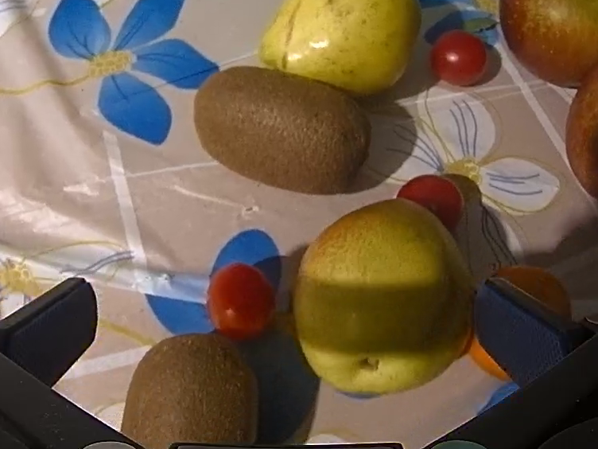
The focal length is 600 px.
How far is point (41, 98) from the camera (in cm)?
26.9
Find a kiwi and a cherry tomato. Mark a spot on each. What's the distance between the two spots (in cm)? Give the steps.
Kiwi: at (292, 133), depth ≈ 21.7 cm
Cherry tomato: at (239, 298), depth ≈ 20.1 cm
Gap in the image plane ≈ 6.0 cm
Depth gap = 21.7 − 20.1 = 1.6 cm
Total distance = √(gap in the image plane² + depth gap²) = √(6.0² + 1.6²) = 6.2 cm
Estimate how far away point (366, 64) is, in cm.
23.7
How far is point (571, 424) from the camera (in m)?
0.068
